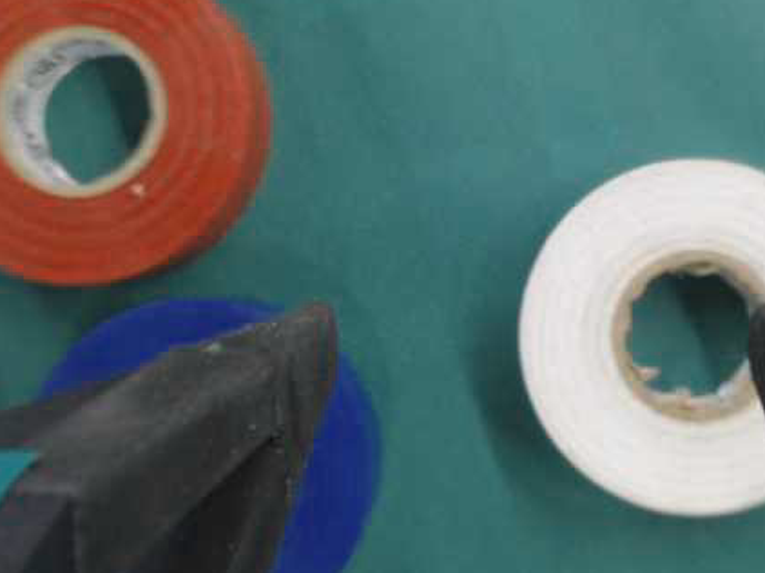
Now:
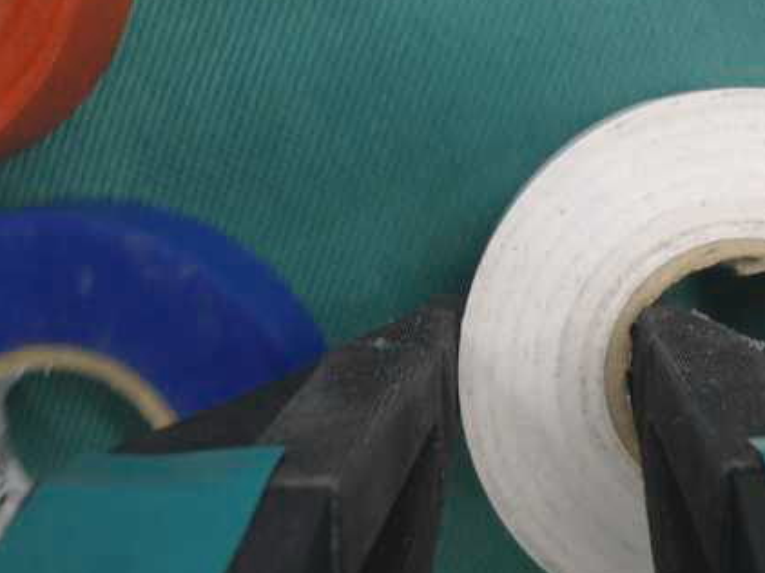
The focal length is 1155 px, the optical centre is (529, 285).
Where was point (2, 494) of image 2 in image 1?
hidden
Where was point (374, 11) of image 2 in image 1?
[414, 182]
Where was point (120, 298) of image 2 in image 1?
hidden
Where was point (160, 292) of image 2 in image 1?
hidden
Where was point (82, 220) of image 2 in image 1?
[231, 302]
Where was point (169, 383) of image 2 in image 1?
hidden
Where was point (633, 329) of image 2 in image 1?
moved
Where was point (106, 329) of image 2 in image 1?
hidden
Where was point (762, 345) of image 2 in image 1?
moved
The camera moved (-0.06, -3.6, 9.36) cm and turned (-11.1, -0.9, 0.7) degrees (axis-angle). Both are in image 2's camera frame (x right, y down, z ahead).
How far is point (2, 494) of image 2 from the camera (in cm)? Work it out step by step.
Match in image 1: hidden, so can't triangulate
Depth ≈ 17.2 cm
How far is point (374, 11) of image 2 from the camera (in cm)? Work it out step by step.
Match in image 1: (414, 182)
Lens distortion: small
Corrected for the turn = (414, 182) rotated by (11.1, 0.9, -0.7) degrees = (426, -49)
Parallax in y = -49 − 11 = -60 px
Pixels from centre = -49 − 285 = -334 px
Depth = (focal length × move down − pixels from centre × move ahead) / parallax = (1155 × (-3.6) − (-334) × 9.36) / (-60) = (-4158 − (-3126.24)) / (-60) = -1031.76 / (-60) = 17.2 cm
